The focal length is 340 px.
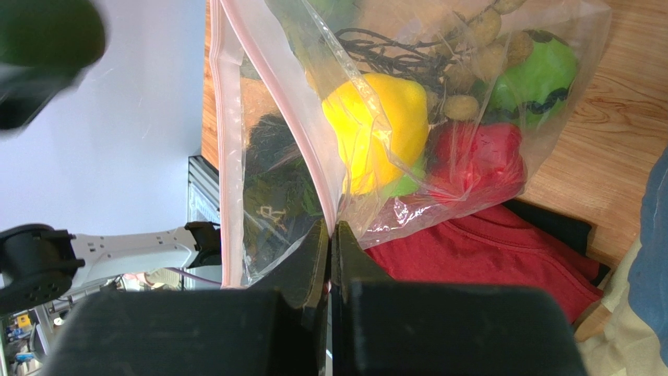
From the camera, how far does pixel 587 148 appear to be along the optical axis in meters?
0.293

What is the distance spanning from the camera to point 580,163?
0.300 meters

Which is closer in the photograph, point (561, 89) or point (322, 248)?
point (322, 248)

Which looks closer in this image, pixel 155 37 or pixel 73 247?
pixel 73 247

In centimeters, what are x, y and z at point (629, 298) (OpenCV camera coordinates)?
(22.1, 8.2, 24.6)

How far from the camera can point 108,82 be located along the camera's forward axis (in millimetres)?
698

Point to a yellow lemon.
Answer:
[377,129]

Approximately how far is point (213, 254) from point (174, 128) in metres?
0.379

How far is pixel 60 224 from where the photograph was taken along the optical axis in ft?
2.586

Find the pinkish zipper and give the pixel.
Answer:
[307, 148]

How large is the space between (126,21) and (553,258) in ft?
2.642

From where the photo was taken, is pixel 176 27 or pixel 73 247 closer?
pixel 73 247

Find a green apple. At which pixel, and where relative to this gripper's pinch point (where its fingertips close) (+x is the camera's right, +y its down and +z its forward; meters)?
(533, 74), offset (0.160, -0.105, 0.112)

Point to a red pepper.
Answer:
[478,156]

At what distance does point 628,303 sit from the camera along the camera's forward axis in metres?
0.247

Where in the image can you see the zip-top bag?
(470, 23)

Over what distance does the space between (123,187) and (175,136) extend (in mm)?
180

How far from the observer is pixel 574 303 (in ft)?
0.970

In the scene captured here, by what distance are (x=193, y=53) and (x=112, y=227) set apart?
19.71 inches

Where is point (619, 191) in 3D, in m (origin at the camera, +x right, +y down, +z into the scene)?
(0.247, 0.004, 0.284)

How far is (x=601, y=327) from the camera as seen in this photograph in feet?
0.985

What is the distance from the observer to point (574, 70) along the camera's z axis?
275mm
